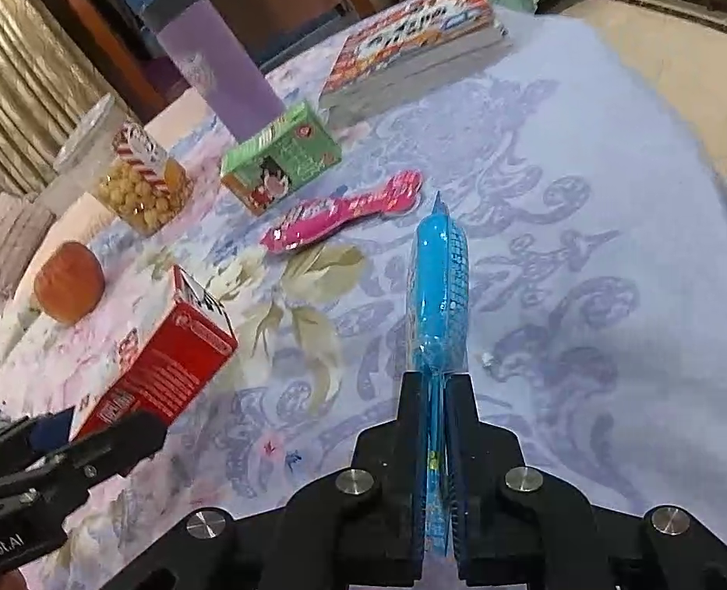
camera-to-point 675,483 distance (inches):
4.0
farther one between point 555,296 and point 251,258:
point 251,258
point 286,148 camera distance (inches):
13.4
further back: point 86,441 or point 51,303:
point 51,303
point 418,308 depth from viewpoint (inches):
4.9
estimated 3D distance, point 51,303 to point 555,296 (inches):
20.2
